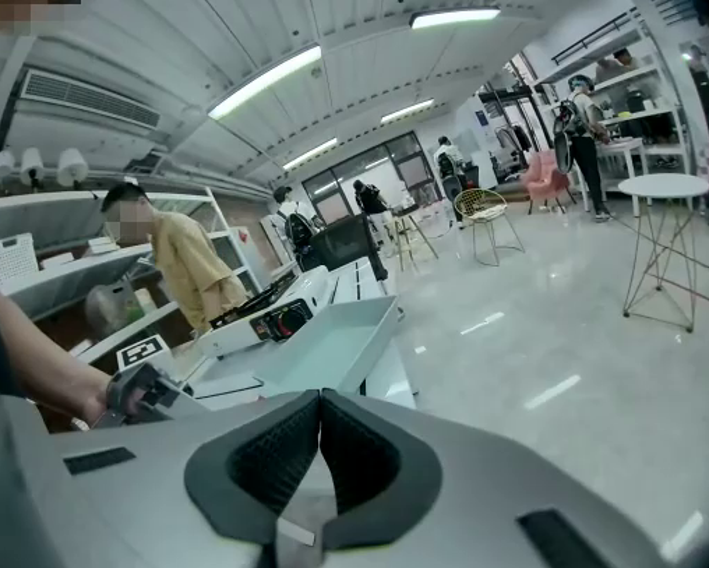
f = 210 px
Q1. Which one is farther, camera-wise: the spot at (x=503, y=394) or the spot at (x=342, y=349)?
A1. the spot at (x=503, y=394)

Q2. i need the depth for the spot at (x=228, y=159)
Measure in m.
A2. 2.90 meters

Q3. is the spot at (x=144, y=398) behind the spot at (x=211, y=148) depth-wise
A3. no

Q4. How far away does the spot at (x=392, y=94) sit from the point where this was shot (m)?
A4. 3.24 meters

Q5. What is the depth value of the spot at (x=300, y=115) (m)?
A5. 2.80 meters

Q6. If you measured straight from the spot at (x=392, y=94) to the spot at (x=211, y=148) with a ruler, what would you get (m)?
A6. 3.40 meters

